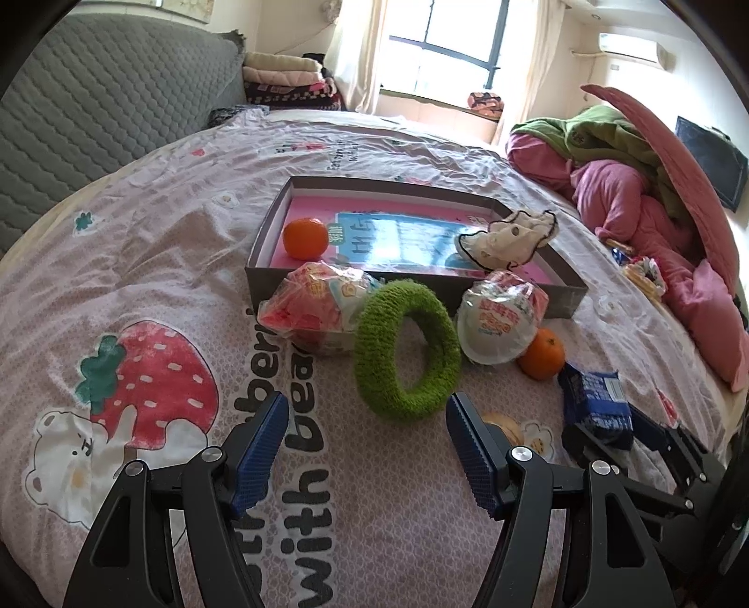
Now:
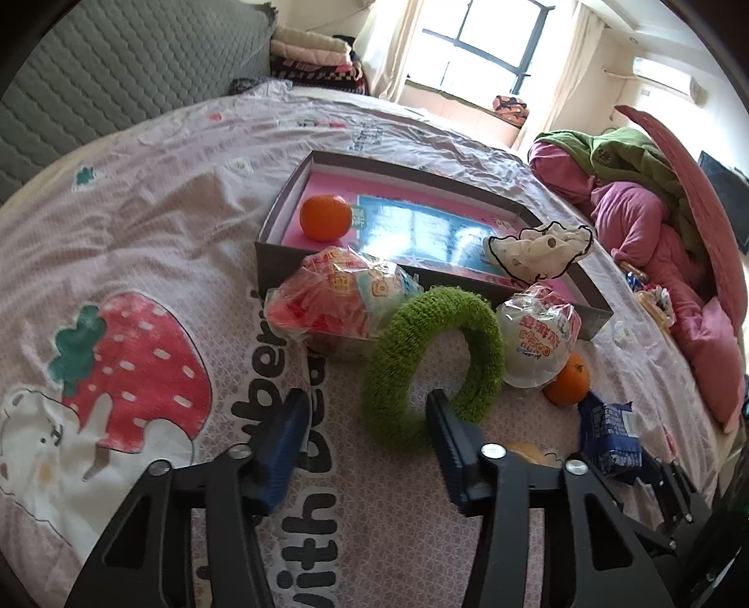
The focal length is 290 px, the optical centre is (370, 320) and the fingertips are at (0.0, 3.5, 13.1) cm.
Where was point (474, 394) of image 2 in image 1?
[440, 372]
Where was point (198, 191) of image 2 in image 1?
[191, 227]
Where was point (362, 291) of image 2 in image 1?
[334, 293]
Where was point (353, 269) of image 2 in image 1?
[326, 277]
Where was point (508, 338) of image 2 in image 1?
[470, 321]
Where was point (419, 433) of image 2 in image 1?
[400, 414]
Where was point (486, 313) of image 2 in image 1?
[433, 300]
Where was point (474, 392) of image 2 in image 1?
[439, 370]
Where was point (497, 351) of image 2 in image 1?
[450, 329]
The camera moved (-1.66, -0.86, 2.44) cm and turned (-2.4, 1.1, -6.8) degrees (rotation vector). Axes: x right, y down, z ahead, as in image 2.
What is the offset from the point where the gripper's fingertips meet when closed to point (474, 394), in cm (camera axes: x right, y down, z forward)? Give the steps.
In image 1: (440, 372)
Lens distortion: too large to triangulate
Depth ≈ 12.4 cm
Right of the camera ≈ 4.8 cm
Down from the camera ≈ 3.4 cm
From the fingertips = (right, down, depth) − fingertips = (4.8, 3.4, 12.4) − (0.0, 3.5, 13.1) = (4.8, -0.1, -0.7) cm
Would the fingertips close on that exact spot? maybe
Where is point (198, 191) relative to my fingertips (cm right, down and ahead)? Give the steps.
In image 1: (191, 227)
Lens distortion: too large to triangulate
Depth ≈ 21.7 cm
Right of the camera ≈ -16.2 cm
Down from the camera ≈ -12.2 cm
From the fingertips = (right, down, depth) − fingertips = (-16.2, -12.2, 21.7) − (0.0, 3.5, 13.1) = (-16.2, -15.7, 8.6) cm
Would the fingertips close on that exact spot? no
